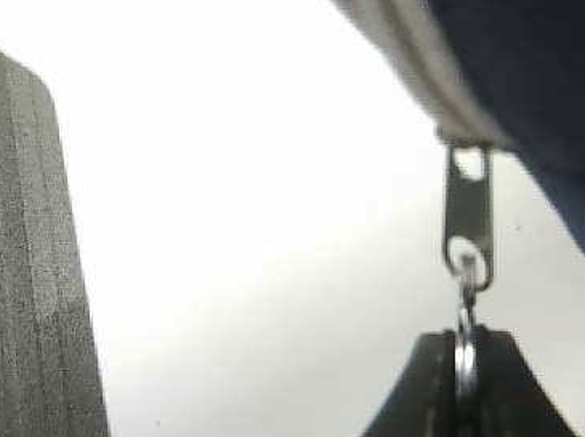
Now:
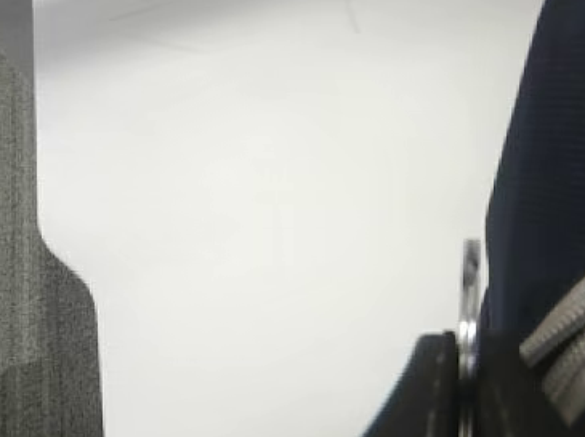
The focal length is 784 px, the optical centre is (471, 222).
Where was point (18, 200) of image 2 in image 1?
hidden
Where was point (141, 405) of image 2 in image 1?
[116, 214]
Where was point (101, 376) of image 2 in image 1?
[70, 189]
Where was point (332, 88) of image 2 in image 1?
out of view
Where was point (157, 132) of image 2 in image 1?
out of view
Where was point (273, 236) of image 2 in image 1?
out of view
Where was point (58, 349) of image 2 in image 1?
hidden
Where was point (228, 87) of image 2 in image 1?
out of view
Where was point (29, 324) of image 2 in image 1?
hidden
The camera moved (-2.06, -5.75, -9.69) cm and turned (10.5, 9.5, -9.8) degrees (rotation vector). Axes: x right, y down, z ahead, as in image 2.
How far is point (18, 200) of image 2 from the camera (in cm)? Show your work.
Same point in image 1: hidden, so can't triangulate
Estimated depth ≈ 141.9 cm
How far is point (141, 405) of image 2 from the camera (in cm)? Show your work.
Same point in image 1: (116, 214)
Lens distortion: small
Without the rotation = (116, 214) rotated by (-10.5, -9.5, 9.8) degrees = (-64, 286)
Parallax in x = -64 - 141 = -205 px
Pixels from centre = -64 - 471 = -535 px
Depth = (focal length * move right - pixels from centre * move ahead) / parallax = (784 * (-2.06) - (-535) * (-9.69)) / (-205) = (-1615.04 - 5184.15) / (-205) = -6799.19 / (-205) = 33.2 cm
